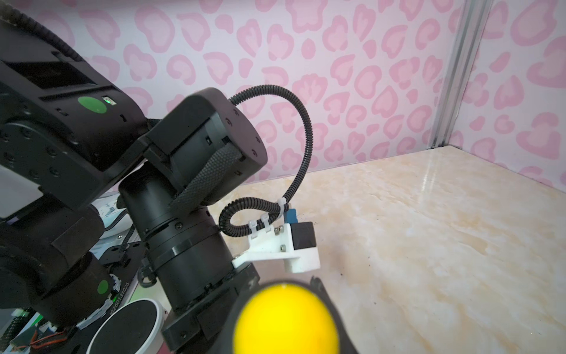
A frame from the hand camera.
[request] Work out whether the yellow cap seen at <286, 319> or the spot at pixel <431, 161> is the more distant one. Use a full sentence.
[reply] Of the yellow cap seen at <286, 319> and the spot at pixel <431, 161>, the one with the larger depth is the spot at pixel <431, 161>.
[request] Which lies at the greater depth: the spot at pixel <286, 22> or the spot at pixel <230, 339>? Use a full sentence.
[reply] Of the pair the spot at pixel <286, 22> and the spot at pixel <230, 339>, the one farther out is the spot at pixel <286, 22>.
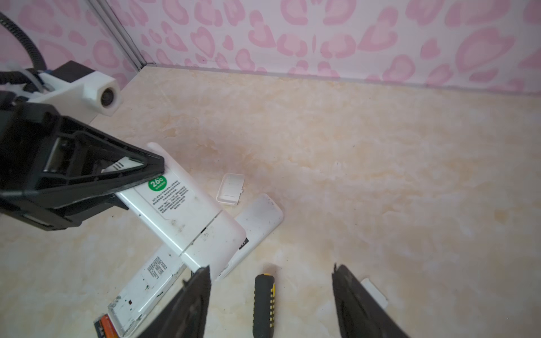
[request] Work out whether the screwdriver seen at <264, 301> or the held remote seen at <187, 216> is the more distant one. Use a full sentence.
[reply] Of the screwdriver seen at <264, 301> and the held remote seen at <187, 216>, the one with the larger depth is the screwdriver.
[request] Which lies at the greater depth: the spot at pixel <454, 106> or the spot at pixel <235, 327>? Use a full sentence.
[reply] Of the pair the spot at pixel <454, 106> and the spot at pixel <235, 327>, the one farther out is the spot at pixel <454, 106>.
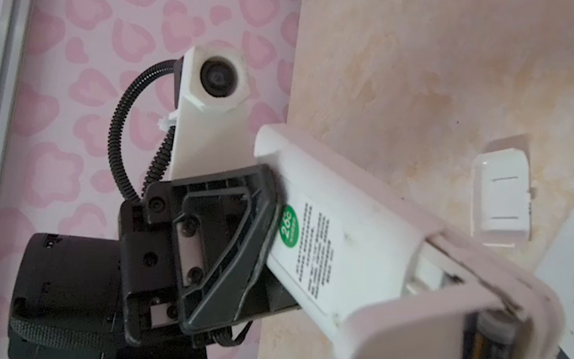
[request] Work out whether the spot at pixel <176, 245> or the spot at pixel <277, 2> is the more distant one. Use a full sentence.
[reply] Of the spot at pixel <176, 245> and the spot at pixel <277, 2>, the one with the larger depth is the spot at pixel <277, 2>.
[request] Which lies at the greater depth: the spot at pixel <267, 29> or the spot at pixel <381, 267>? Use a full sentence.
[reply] Of the pair the spot at pixel <267, 29> and the spot at pixel <381, 267>, the one farther out is the spot at pixel <267, 29>.
